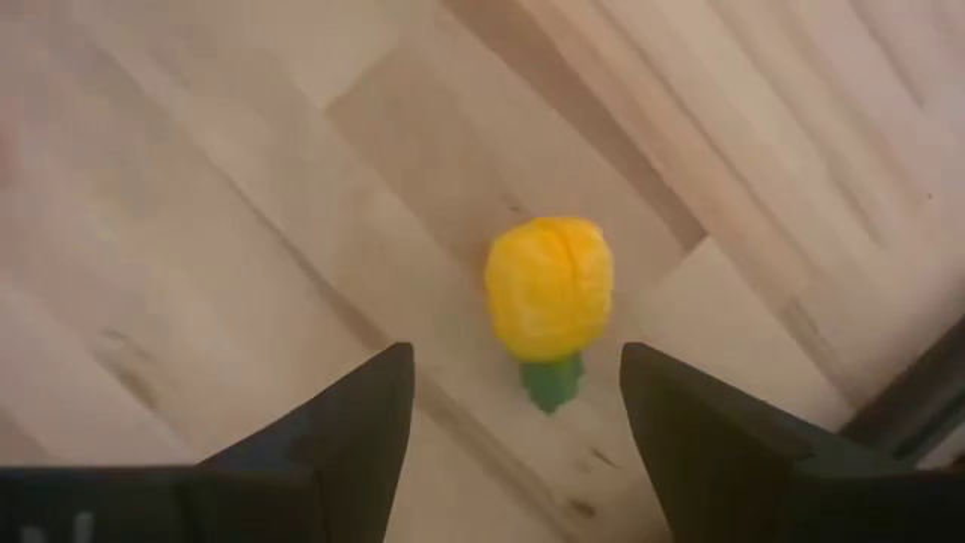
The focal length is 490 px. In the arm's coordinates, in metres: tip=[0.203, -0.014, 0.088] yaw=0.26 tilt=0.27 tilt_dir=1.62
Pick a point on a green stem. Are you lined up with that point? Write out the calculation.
Green stem: at (552, 383)
Spot straight below the gripper: (494, 304)
Offset right in the picture ≈ 0.023 m
Offset up in the picture ≈ -0.033 m
Picture right, in the arm's axes = (cos(yaw), sin(yaw)) = (cos(0.26), sin(0.26)) = (0.966, 0.257)
Picture up, in the arm's axes = (-sin(yaw), cos(yaw)) = (-0.257, 0.966)
Move = offset right × picture right + offset up × picture up = 0.023 × (0.966, 0.257) + (-0.033) × (-0.257, 0.966) = (0.031, -0.026) m
Target = tip + move = (0.203, -0.014) + (0.031, -0.026) = (0.234, -0.040) m
Length of the move = √(0.031² + (-0.026)²) = 0.040 m
Lined up (within 0.02 m)? 0.040 ≥ 0.02, so no
